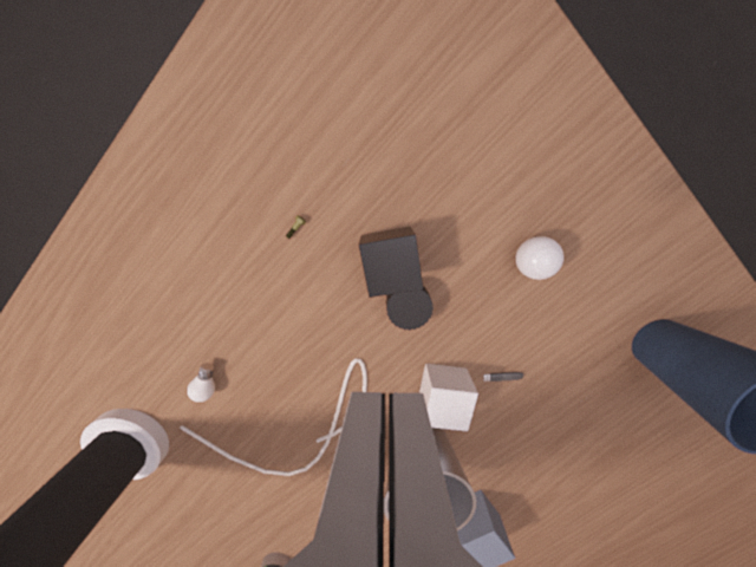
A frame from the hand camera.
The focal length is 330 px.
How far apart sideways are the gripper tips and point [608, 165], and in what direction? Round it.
Right by 20 centimeters
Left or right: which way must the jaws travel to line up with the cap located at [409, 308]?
Right
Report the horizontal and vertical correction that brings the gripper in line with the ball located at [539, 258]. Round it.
Right by 13 centimeters, up by 0 centimeters
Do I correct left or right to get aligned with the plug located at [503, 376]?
Right
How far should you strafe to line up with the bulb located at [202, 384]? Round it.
Left by 20 centimeters
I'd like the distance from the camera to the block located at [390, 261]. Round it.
Approx. 28 centimeters
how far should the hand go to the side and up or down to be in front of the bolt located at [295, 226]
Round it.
Left by 9 centimeters, up by 3 centimeters
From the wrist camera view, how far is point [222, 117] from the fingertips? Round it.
Approx. 30 centimeters
